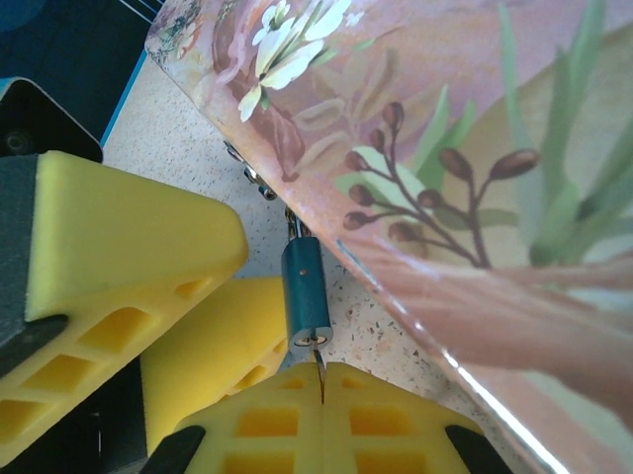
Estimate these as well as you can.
How far does the key located at <319, 357> sit from the gripper fingertips?

0.7cm

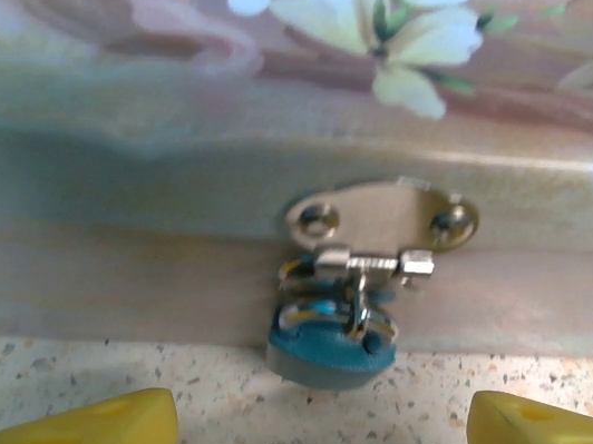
How far does the padlock located at <330, 344> sit from the gripper fingertips?

2.2cm

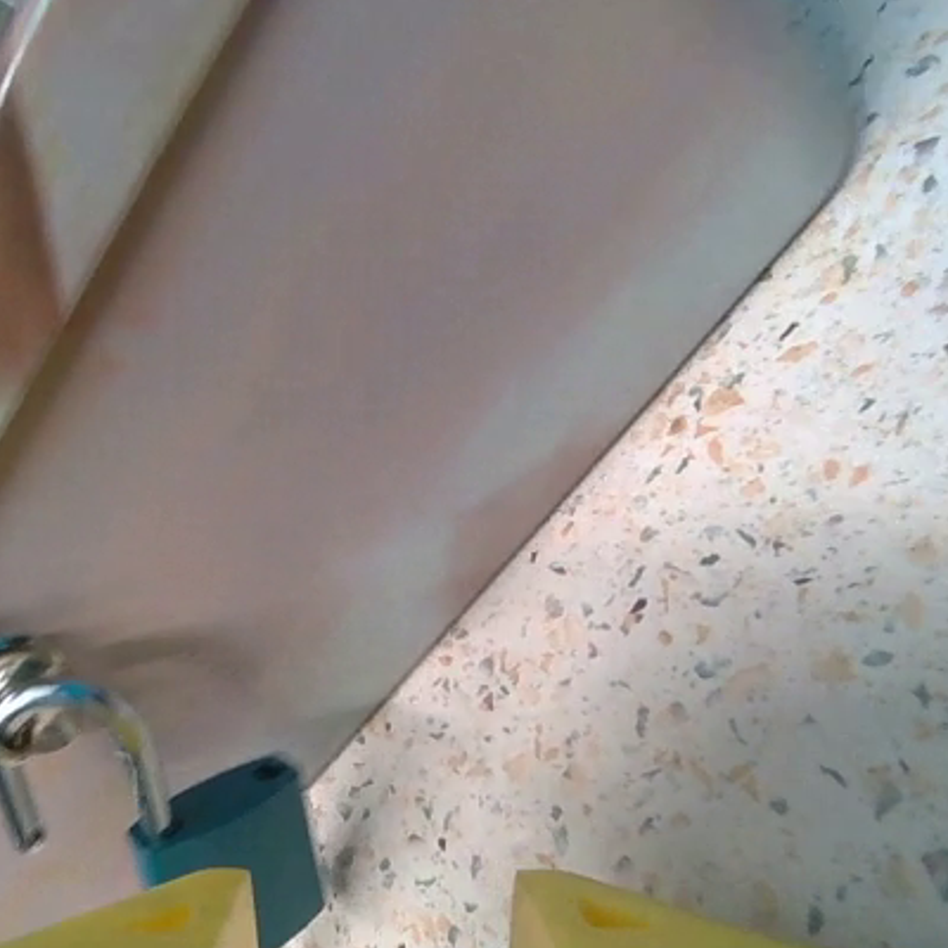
How far does the padlock located at <226, 821> sit from the gripper fingertips?

3.0cm

